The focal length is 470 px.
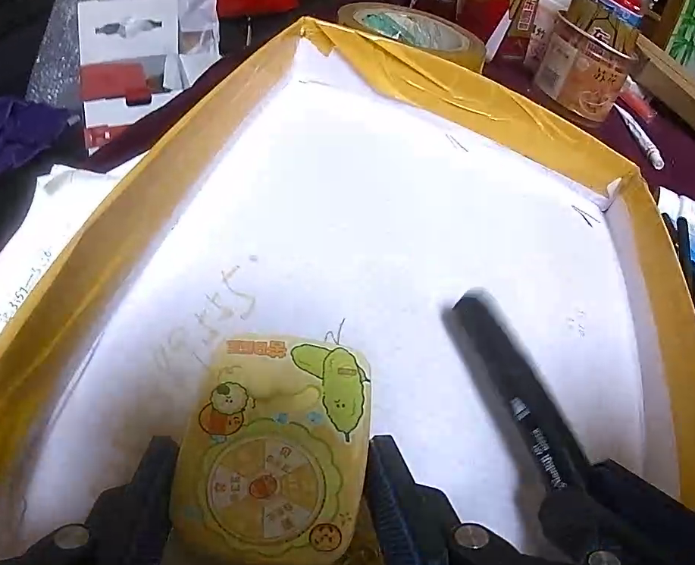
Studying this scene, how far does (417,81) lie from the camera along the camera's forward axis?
0.256 m

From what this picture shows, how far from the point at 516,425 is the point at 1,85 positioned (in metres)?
1.046

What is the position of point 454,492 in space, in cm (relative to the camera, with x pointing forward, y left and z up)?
(13.3, -3.5, -6.4)

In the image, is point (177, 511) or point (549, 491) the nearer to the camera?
point (177, 511)

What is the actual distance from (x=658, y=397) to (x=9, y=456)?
0.812ft

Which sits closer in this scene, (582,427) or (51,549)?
(51,549)

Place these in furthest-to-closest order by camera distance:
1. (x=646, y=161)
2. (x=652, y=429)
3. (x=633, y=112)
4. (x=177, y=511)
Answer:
(x=633, y=112) → (x=646, y=161) → (x=652, y=429) → (x=177, y=511)

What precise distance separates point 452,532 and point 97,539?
69 mm

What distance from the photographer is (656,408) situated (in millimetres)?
175

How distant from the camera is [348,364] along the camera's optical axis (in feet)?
0.408

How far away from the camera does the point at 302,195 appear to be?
19.3cm

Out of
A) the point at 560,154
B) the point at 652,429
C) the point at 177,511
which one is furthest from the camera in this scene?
the point at 560,154

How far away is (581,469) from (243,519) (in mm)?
103

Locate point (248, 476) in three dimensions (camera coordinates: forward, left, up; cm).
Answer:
(10.0, 2.2, -4.5)

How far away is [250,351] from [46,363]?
0.184ft

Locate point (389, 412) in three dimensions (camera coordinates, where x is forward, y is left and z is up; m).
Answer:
(0.145, -0.014, -0.041)

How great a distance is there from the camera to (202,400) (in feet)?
0.369

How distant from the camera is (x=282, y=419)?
0.111m

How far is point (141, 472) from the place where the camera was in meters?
0.092

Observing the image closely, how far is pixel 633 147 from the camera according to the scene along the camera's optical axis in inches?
14.99

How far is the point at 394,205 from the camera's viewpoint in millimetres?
207

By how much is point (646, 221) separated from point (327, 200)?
0.191m

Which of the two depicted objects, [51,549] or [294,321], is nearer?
[51,549]
